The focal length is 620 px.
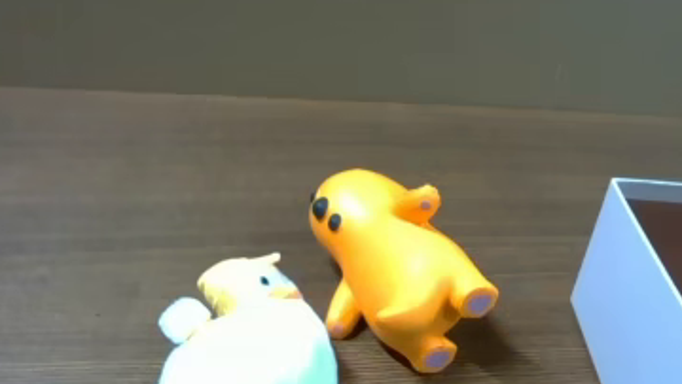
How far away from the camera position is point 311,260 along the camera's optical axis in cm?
40.4

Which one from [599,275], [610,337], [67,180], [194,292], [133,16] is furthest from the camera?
[133,16]

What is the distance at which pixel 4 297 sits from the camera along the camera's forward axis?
365 mm

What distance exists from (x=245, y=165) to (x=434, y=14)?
0.232 meters

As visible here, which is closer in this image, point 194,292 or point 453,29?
point 194,292

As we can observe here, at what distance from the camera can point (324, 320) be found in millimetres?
358

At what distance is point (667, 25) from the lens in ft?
1.945

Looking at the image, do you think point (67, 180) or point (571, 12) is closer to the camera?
point (67, 180)

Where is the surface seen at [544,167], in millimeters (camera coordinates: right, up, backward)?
(181, 22, -530)

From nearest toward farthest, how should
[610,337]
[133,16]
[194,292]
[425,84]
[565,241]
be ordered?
[610,337]
[194,292]
[565,241]
[133,16]
[425,84]

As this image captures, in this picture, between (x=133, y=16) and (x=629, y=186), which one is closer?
(x=629, y=186)

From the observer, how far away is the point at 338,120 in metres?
0.584

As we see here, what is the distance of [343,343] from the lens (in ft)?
1.119

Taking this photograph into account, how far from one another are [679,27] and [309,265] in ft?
1.525

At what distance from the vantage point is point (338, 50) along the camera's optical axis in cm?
59.7

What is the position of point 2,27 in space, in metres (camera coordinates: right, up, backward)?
(-0.288, 0.141, -0.575)

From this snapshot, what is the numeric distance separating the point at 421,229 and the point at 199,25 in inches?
13.65

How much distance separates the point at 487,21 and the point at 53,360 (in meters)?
0.460

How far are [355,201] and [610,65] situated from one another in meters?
0.402

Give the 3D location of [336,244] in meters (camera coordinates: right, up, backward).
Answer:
(-0.002, -0.031, -0.356)

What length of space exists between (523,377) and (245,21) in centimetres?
40.7

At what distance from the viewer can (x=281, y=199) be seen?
1.525 feet

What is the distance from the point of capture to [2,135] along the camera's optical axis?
52.5 cm
